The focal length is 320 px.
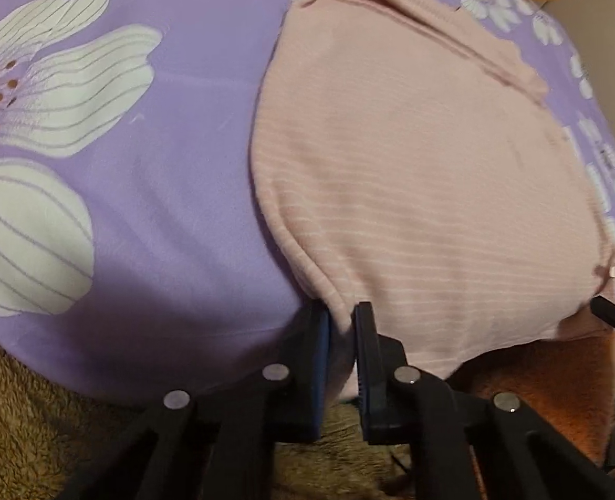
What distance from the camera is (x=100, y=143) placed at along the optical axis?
103 mm

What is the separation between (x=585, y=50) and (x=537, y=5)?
0.772 metres

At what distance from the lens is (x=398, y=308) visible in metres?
0.134

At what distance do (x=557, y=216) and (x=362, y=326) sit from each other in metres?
0.220

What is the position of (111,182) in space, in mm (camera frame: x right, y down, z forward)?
(-73, -23, 101)

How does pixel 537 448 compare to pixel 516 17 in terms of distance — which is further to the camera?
pixel 516 17

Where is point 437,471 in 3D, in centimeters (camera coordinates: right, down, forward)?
(2.3, 4.2, 4.6)

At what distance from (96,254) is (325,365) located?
83 millimetres

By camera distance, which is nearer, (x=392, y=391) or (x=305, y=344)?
(x=392, y=391)

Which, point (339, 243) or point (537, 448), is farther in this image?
point (339, 243)

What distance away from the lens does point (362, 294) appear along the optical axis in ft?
0.418

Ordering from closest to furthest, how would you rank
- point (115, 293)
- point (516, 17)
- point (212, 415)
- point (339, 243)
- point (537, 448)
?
point (537, 448) < point (212, 415) < point (115, 293) < point (339, 243) < point (516, 17)

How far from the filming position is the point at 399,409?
7.0cm

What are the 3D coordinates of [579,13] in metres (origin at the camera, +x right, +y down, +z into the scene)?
(1.312, -1.175, 0.820)

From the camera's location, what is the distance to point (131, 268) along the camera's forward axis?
99mm

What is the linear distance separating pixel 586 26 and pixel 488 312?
177.7cm

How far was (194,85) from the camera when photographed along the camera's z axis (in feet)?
0.420

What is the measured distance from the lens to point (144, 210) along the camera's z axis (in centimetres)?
10.4

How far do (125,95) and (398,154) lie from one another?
0.135 meters

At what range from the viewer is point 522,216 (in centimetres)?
18.4

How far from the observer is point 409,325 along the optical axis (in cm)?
13.9

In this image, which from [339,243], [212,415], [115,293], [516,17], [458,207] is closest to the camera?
[212,415]

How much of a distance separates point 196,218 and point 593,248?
339 millimetres
